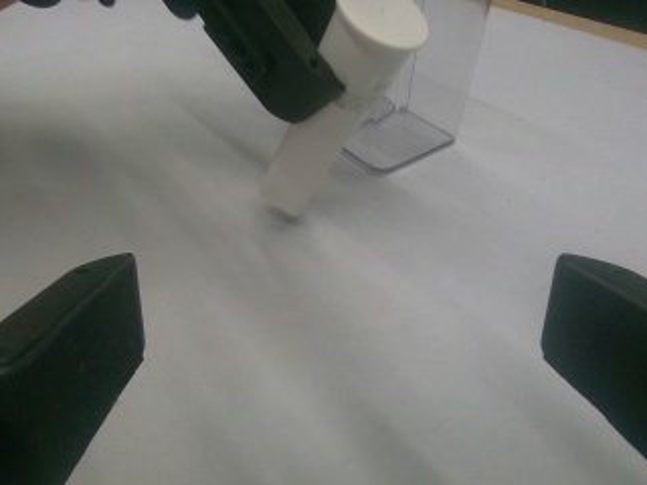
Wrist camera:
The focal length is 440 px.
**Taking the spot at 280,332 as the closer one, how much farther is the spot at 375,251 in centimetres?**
It's 3.0 centimeters farther away.

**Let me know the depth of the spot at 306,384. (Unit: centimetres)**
Depth: 14.0 centimeters.

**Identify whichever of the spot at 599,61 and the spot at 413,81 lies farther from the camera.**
Probably the spot at 599,61.

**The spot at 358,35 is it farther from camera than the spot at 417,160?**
Nope.

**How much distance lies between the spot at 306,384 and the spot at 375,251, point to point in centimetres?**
roughly 6.6 centimeters

